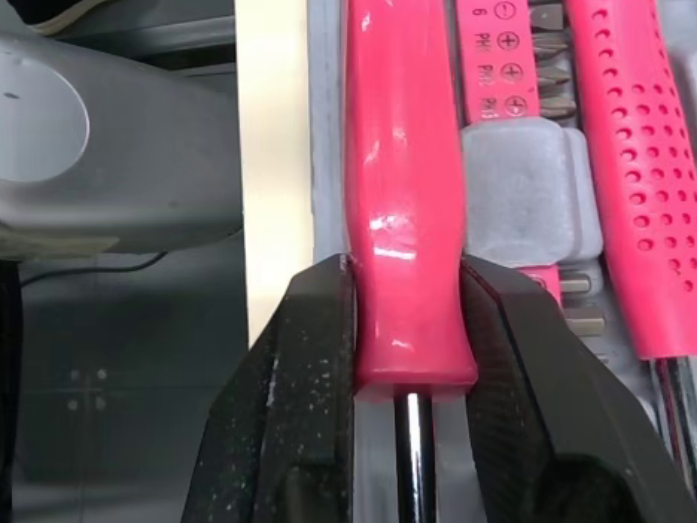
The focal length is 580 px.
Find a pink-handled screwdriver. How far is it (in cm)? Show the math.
Position in the image: (405, 212)
Opposite edges: (355, 271), (459, 264)
Span in pixels = sqrt((459 - 355)^2 + (271 - 264)^2) = 104 px
Physical span: about 1.6 cm
Distance = focal length * physical span / span in pixels = 580 * 1.6 / 104 = 8.9 cm
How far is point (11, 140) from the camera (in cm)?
21.8
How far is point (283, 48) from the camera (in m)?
0.15
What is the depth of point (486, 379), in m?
0.08
